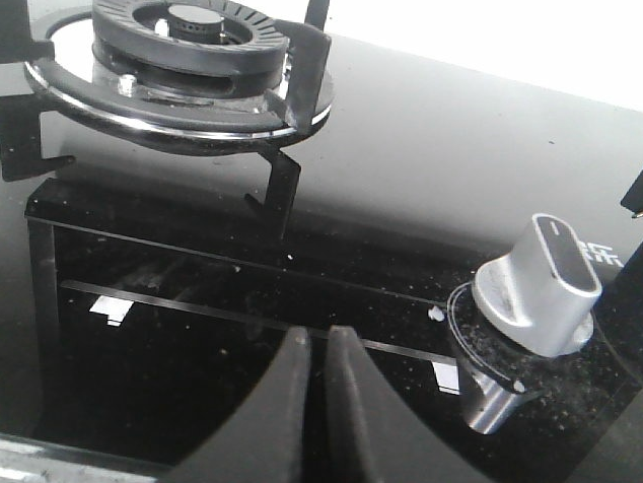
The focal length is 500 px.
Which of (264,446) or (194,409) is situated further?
(194,409)

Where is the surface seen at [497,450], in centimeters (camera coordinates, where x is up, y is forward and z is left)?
(-6.1, 15.2, -5.2)

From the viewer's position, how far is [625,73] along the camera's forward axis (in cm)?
56.5

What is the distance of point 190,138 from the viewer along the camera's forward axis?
0.824 ft

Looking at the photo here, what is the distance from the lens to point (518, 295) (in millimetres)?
177

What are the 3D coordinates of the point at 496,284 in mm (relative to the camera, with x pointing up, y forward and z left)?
(-16, 186, -65)

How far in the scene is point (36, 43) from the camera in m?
0.27

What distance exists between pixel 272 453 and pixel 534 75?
548 mm

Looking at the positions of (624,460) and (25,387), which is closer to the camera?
(25,387)

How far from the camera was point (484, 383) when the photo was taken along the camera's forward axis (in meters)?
0.17

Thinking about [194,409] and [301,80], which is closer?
[194,409]

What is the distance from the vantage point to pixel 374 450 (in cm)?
6.9

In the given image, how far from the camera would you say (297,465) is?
66 mm

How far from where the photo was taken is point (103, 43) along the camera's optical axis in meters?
0.28

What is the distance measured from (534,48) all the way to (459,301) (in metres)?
0.47

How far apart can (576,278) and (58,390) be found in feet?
0.51

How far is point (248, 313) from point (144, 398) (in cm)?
4.4

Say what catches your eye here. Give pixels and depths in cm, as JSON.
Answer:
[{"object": "silver knob", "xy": [541, 287], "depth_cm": 16.7}, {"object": "bare burner", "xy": [190, 40], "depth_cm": 29.2}]
